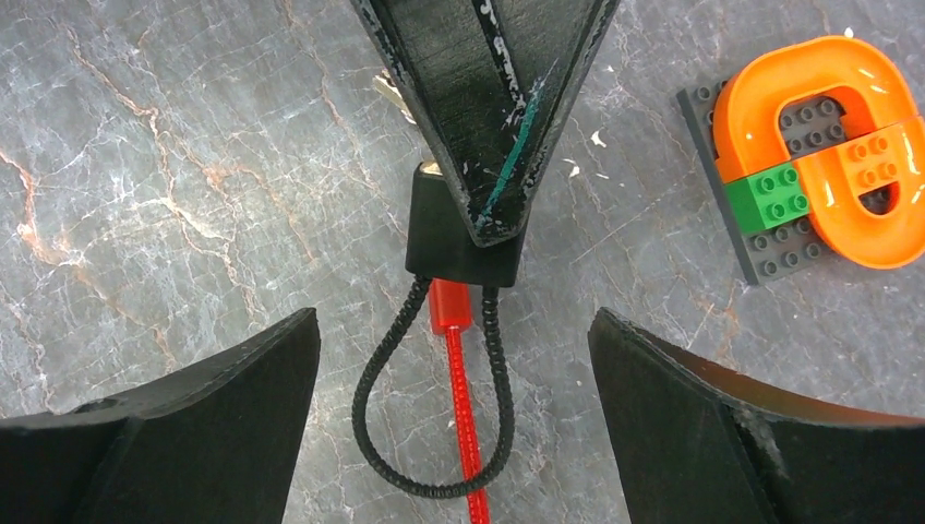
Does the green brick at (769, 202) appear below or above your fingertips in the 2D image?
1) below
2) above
2
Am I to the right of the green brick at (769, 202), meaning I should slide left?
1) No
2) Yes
1
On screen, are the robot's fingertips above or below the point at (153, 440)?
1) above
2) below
1
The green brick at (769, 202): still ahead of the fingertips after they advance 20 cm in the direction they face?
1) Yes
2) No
2
